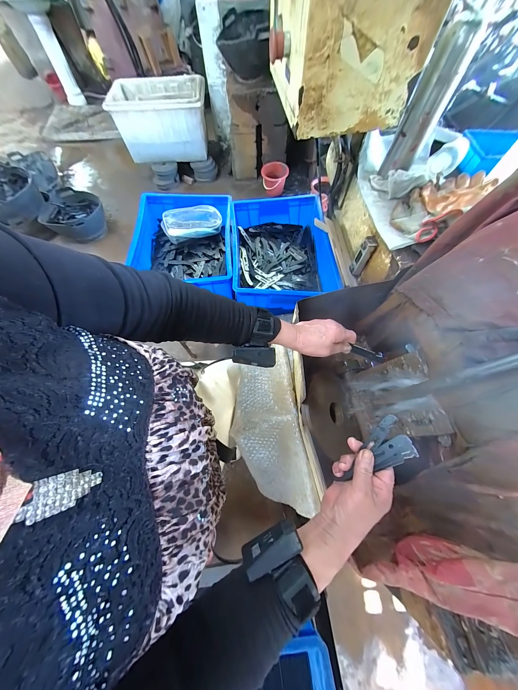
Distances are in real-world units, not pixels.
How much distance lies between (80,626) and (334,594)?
4.214 feet

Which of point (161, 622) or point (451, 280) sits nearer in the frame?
point (161, 622)

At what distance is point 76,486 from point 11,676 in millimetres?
78

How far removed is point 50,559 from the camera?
0.126 metres

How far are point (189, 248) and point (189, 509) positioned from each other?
786 mm

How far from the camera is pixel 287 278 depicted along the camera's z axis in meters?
0.737

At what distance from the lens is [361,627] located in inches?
35.35

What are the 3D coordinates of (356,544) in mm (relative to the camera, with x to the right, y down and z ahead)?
(117, 240, 268)

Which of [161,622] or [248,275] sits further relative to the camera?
[248,275]

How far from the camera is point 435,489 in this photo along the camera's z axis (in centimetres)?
38.4

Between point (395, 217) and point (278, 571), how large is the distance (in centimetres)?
65.4

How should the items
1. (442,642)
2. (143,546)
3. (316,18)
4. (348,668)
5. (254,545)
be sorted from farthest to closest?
(348,668) > (442,642) > (316,18) > (254,545) > (143,546)

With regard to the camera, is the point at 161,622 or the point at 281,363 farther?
the point at 281,363

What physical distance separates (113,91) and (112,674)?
2.465 meters

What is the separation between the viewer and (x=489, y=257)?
322mm

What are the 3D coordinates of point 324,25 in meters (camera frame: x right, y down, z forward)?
(0.088, -0.433, 0.300)

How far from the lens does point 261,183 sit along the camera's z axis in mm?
1845

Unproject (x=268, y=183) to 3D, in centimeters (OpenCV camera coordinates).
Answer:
(8.0, -131.6, 180.4)

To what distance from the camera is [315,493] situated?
433 mm

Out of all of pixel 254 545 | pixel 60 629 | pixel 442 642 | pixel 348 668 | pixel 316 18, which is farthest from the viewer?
pixel 348 668

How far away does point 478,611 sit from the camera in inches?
10.71

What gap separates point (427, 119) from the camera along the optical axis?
0.447 meters

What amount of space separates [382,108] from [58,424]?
0.641m
